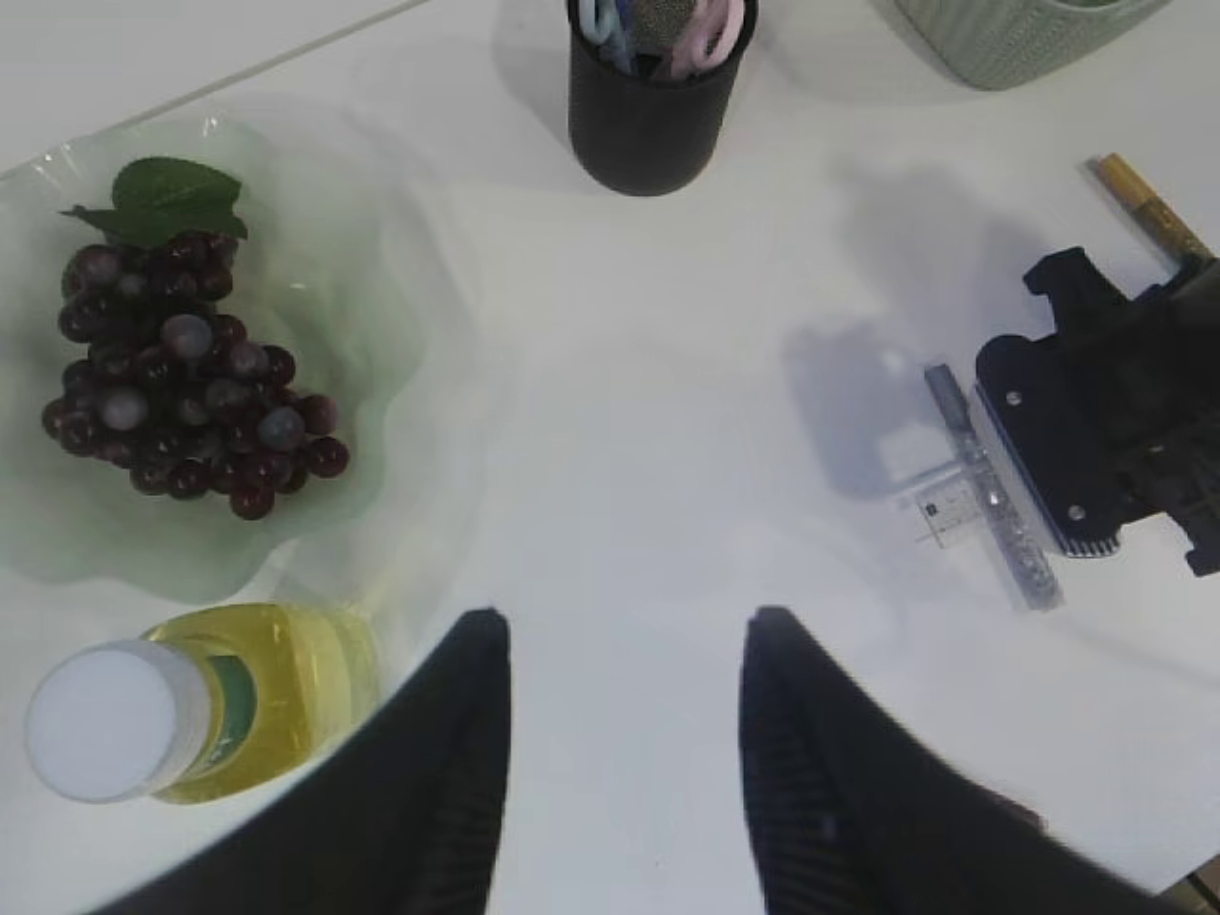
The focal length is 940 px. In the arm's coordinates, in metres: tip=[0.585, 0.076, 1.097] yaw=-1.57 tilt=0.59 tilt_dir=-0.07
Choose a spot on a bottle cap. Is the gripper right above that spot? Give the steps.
Bottle cap: at (101, 717)
Going straight down, the gripper lands at: (581, 643)
Offset right in the image ≈ -0.124 m
Offset up in the image ≈ -0.018 m
Image right, in the arm's axes = (cos(yaw), sin(yaw)) = (cos(-1.57), sin(-1.57)) = (0.001, -1.000)
Image up, in the arm's axes = (-sin(yaw), cos(yaw)) = (1.000, 0.001)
Move = offset right × image right + offset up × image up = -0.124 × (0.001, -1.000) + (-0.018) × (1.000, 0.001) = (-0.018, 0.124) m
Target = tip + move = (0.585, 0.076) + (-0.018, 0.124) = (0.567, 0.200) m
Length of the move = √((-0.018)² + 0.124²) = 0.125 m
Lined up (within 0.02 m)? 0.125 ≥ 0.02, so no
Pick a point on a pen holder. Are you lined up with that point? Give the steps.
Pen holder: at (660, 98)
Going straight down, the gripper lands at: (581, 643)
Offset right in the image ≈ 0.028 m
Offset up in the image ≈ 0.233 m
Image right, in the arm's axes = (cos(yaw), sin(yaw)) = (cos(-1.57), sin(-1.57)) = (0.001, -1.000)
Image up, in the arm's axes = (-sin(yaw), cos(yaw)) = (1.000, 0.001)
Move = offset right × image right + offset up × image up = 0.028 × (0.001, -1.000) + 0.233 × (1.000, 0.001) = (0.233, -0.028) m
Target = tip + move = (0.585, 0.076) + (0.233, -0.028) = (0.818, 0.048) m
Length of the move = √(0.233² + (-0.028)²) = 0.235 m
Lined up (within 0.02 m)? 0.235 ≥ 0.02, so no
